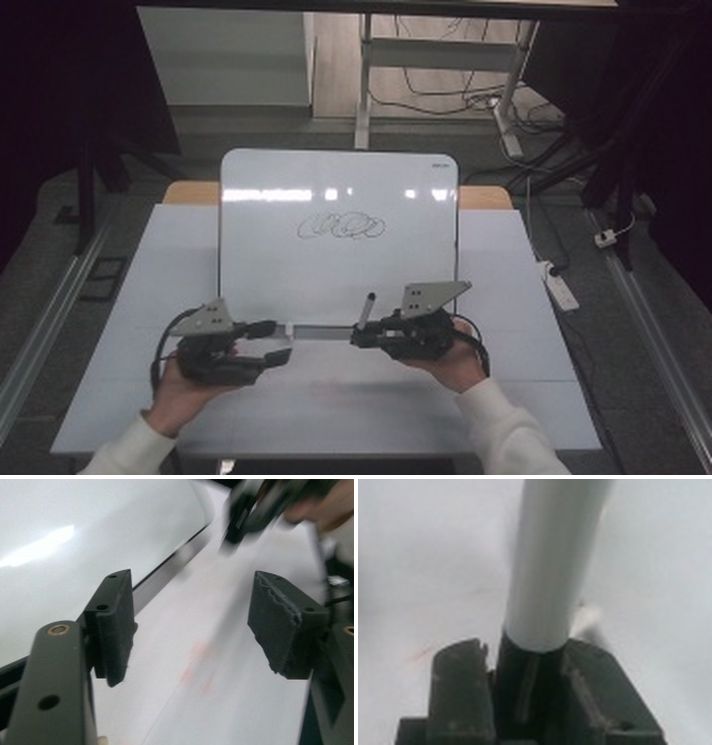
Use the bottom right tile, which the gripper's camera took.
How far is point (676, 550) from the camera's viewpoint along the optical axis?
0.247 m

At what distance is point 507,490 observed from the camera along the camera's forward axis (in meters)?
0.405

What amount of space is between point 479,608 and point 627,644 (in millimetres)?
101

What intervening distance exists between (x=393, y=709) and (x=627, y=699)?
19.0cm

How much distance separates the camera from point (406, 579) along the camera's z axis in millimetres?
329

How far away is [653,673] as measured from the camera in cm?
22.3

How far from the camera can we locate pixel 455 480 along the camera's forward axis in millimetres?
415

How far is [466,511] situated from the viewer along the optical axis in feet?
1.260

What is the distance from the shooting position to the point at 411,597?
0.317 metres

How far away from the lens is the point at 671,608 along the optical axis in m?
0.234

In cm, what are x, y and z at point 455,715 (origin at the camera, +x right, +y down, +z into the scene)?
(-1.2, 1.5, 8.2)

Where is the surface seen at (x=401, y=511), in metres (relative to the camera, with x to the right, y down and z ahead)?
(-0.092, -0.068, 0.383)

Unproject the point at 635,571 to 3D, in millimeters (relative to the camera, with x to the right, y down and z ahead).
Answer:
(43, -17, 256)

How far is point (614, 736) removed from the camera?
0.249ft

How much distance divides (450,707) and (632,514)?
20.7 cm

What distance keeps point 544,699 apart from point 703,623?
137 mm
